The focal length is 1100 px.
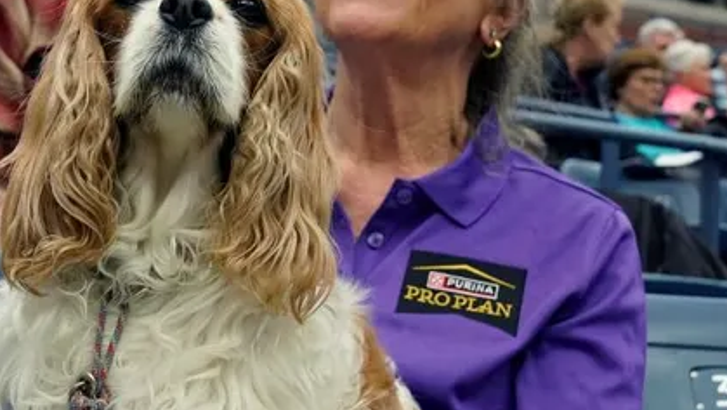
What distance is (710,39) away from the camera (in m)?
21.1

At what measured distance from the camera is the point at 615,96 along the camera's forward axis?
5.03 meters

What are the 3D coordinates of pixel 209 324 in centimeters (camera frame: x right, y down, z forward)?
(-17, 13, 122)

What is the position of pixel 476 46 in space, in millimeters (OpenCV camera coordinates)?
(178, -255, 1771)

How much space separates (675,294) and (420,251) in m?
0.97

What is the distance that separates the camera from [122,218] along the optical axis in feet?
4.15

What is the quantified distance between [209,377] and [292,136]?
0.98ft

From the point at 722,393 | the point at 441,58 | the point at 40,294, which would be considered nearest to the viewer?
the point at 40,294

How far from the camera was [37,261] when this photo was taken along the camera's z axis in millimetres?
1183

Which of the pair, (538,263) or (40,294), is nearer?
(40,294)

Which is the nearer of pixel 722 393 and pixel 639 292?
pixel 639 292

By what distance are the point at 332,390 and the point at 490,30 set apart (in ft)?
2.42

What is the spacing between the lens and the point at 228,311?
122cm

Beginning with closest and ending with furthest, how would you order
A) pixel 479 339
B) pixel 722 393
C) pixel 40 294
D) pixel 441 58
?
pixel 40 294 < pixel 479 339 < pixel 441 58 < pixel 722 393

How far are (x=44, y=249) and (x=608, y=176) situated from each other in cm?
304

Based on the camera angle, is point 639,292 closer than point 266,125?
No

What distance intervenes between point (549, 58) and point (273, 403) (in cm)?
317

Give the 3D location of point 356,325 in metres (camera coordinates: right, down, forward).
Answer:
(-0.01, 0.14, 1.29)

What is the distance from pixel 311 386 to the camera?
4.00 feet

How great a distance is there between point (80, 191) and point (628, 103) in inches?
157

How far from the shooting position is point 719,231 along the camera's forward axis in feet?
14.1

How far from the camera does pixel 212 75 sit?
1225 millimetres

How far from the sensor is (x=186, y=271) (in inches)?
48.9
